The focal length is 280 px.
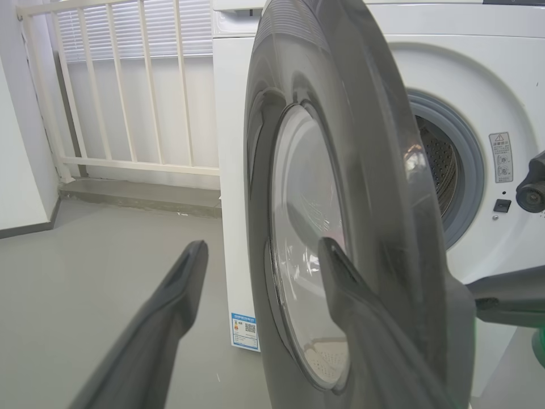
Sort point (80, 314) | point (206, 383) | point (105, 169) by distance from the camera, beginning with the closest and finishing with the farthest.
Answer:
1. point (206, 383)
2. point (80, 314)
3. point (105, 169)

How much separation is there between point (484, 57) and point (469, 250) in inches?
12.12

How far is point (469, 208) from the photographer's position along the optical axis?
0.457 metres

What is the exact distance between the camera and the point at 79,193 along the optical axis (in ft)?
5.609

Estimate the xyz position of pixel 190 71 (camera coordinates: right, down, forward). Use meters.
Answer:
(-0.393, -0.638, 1.348)

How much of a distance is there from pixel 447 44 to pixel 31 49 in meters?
1.846

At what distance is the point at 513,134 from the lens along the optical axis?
408mm

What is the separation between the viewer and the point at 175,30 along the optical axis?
1.282 meters

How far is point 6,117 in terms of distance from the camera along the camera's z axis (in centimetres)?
116.9

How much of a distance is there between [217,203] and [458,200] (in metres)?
1.183

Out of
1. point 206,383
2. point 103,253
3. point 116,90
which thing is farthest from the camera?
point 116,90

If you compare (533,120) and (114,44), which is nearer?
(533,120)

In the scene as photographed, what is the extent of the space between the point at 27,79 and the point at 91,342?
1378mm

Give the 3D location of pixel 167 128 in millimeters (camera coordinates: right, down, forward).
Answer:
(-556, -402, 1487)

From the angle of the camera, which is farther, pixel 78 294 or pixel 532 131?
pixel 78 294

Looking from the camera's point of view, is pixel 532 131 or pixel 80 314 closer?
pixel 532 131

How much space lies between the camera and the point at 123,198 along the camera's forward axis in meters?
1.611

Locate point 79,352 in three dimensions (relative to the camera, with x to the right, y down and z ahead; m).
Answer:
(-0.524, 0.401, 0.712)

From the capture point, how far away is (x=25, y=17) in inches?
51.50

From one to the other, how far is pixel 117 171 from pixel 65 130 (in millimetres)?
368

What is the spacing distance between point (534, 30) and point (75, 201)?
7.217 ft

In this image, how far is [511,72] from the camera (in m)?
0.372

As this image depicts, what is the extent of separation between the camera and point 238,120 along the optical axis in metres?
0.484
